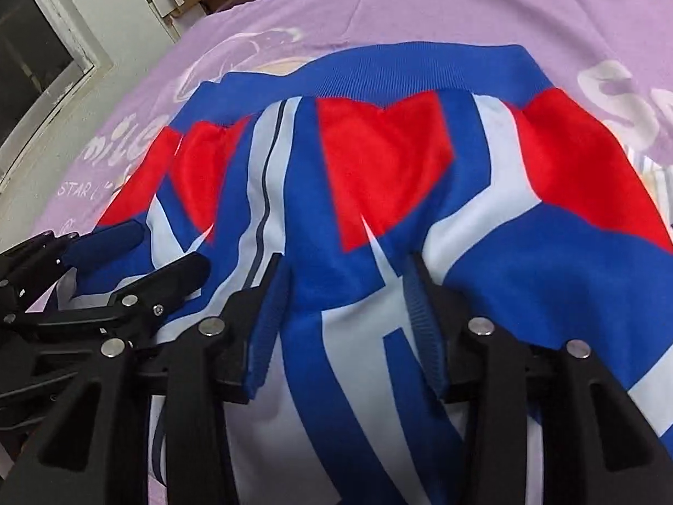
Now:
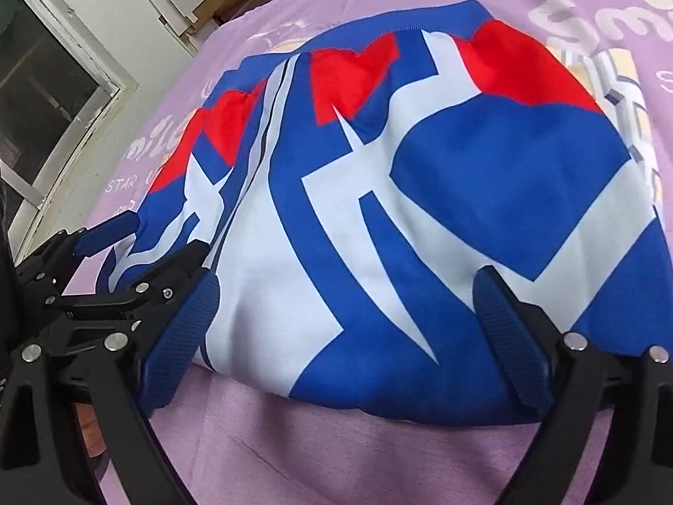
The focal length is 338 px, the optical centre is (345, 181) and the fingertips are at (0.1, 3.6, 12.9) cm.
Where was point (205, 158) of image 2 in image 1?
[172, 210]
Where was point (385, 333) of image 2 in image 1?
out of view
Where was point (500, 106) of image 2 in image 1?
[566, 228]
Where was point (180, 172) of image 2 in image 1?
[139, 210]
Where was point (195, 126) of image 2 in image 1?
[160, 156]
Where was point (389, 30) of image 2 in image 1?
[427, 84]
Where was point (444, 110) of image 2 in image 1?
[500, 228]
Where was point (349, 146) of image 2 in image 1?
[380, 278]
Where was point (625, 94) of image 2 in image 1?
out of view
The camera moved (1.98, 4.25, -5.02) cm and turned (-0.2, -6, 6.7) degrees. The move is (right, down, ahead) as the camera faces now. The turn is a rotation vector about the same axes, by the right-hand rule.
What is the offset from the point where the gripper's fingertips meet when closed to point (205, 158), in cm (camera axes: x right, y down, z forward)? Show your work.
Same point in image 1: (172, 210)
Lens distortion: too large to triangulate
Estimated depth ~ 22.9 cm
Right of the camera ~ -10.1 cm
Down from the camera ~ -1.6 cm
From the fingertips = (right, down, depth) - fingertips = (-10.1, -1.6, 22.9) - (0.1, 3.6, 12.9) = (-10.2, -5.2, 10.0) cm
Would the fingertips close on that exact spot? no
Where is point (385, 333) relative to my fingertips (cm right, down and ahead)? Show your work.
Same point in image 1: out of view, so can't triangulate
Estimated depth ~ 11.5 cm
Right of the camera ~ 1.5 cm
Down from the camera ~ 5.6 cm
From the fingertips = (right, down, depth) - fingertips = (1.5, 5.6, 11.5) - (0.1, 3.6, 12.9) = (1.4, 2.0, -1.4) cm
Would the fingertips close on that exact spot? maybe
